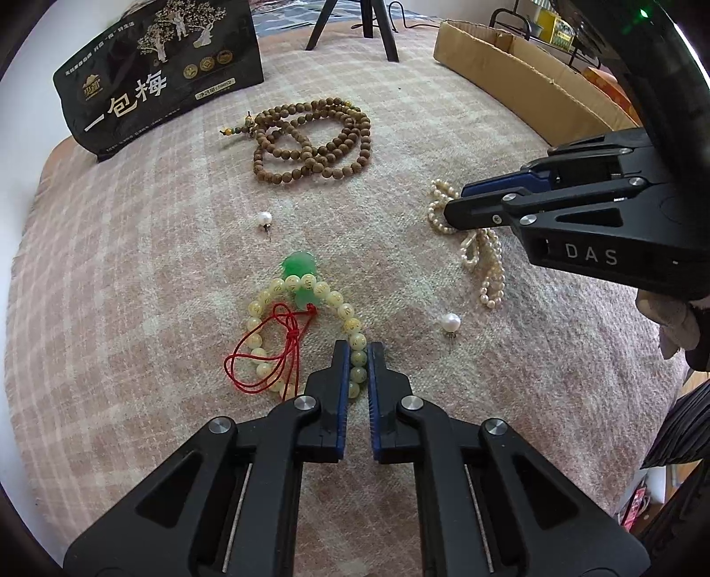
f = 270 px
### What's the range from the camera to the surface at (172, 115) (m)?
0.211

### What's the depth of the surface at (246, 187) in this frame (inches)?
6.3

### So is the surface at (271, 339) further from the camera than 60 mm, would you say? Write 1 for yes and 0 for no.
1

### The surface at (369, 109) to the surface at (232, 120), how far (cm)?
12.1

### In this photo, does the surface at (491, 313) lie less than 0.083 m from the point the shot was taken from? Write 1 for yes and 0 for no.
0

